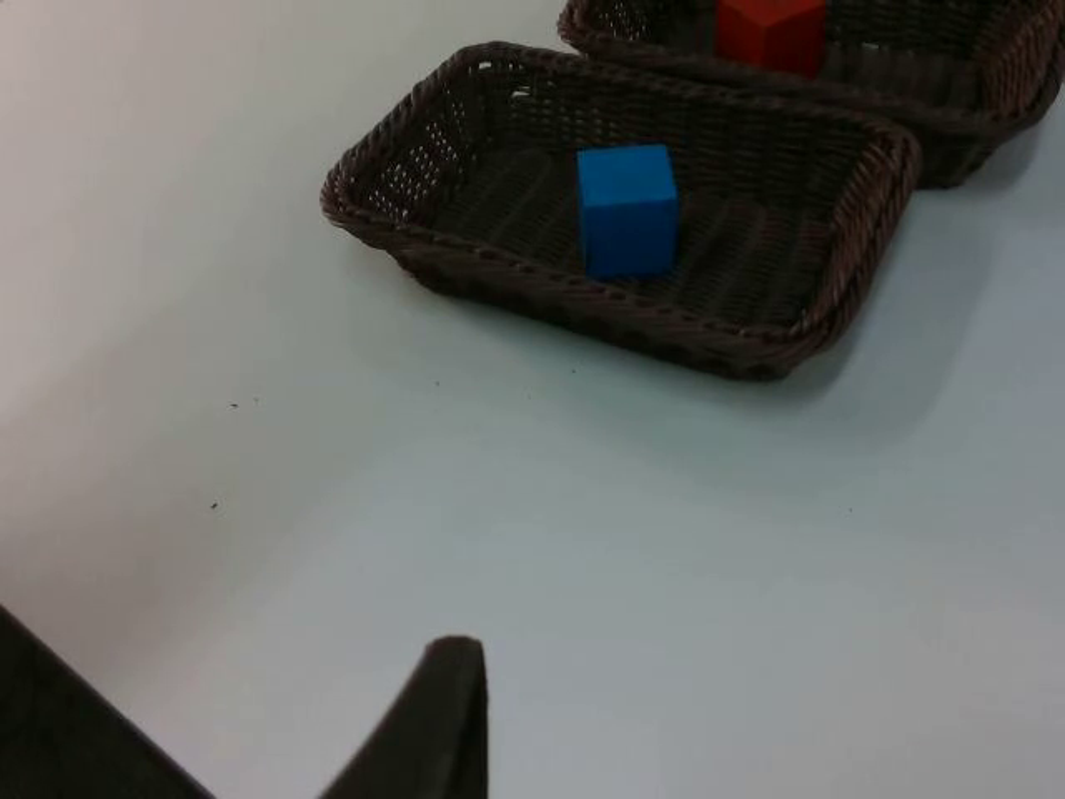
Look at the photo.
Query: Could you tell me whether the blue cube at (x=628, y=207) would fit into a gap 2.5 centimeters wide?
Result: No.
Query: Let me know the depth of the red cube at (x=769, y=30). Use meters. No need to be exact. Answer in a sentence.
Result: The red cube at (x=769, y=30) has a depth from the camera of 0.62 meters.
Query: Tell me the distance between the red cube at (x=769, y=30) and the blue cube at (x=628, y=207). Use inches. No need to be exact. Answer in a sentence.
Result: The blue cube at (x=628, y=207) lies at a distance from the red cube at (x=769, y=30) of about 7 inches.
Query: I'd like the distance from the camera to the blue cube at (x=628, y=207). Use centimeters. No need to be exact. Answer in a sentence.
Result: From the lens, the blue cube at (x=628, y=207) is about 53 centimeters away.
